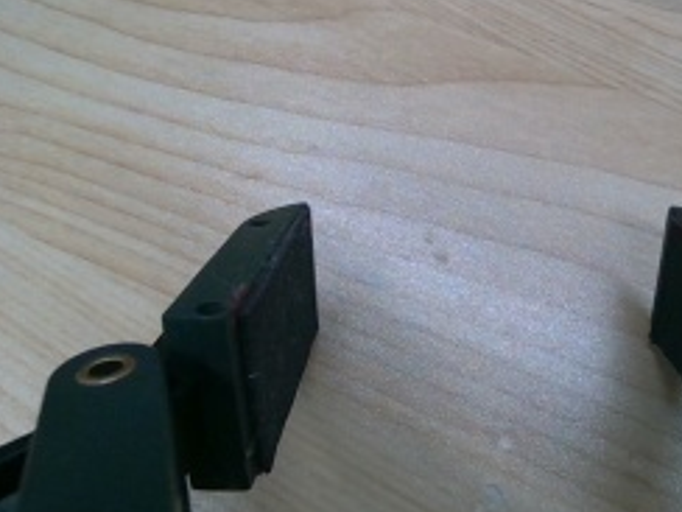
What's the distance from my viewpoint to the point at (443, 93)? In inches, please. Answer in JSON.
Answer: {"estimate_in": 5.3}
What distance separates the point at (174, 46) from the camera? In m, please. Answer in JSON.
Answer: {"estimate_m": 0.153}
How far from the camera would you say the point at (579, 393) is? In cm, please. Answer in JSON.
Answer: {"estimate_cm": 10.3}
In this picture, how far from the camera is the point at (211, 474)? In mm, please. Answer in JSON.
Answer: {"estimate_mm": 75}
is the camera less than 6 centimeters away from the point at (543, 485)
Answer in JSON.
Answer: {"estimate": false}
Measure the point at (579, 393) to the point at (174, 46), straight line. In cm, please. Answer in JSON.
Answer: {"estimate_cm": 12.2}
